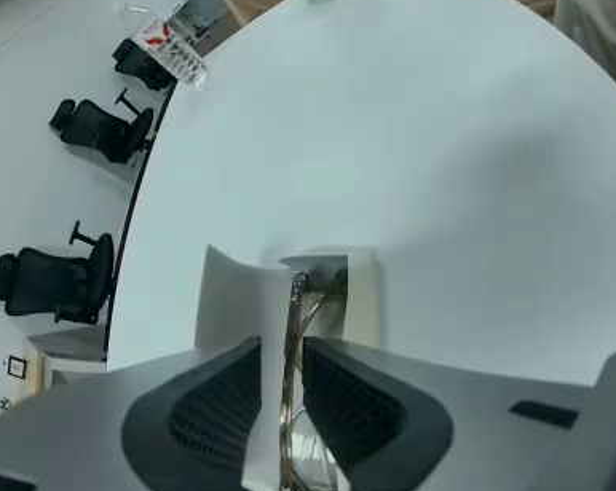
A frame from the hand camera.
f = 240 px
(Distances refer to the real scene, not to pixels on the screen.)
How far is it from pixel (379, 50) over to pixel (433, 16)? Somewhere around 8.0 cm.
For this image, determine the depth of pixel (270, 123). Roughly 24.5 cm from the viewpoint.
Tell me how much more distant pixel (91, 265) is than pixel (305, 93). About 107.1 cm further away.
What distance is pixel (379, 50) from the camera at? About 20.4 cm from the camera.
i need the depth for pixel (433, 16) The depth is 18.3 cm.
Kindly provide the distance between pixel (91, 265) and pixel (270, 123). My estimate is 182.6 cm.
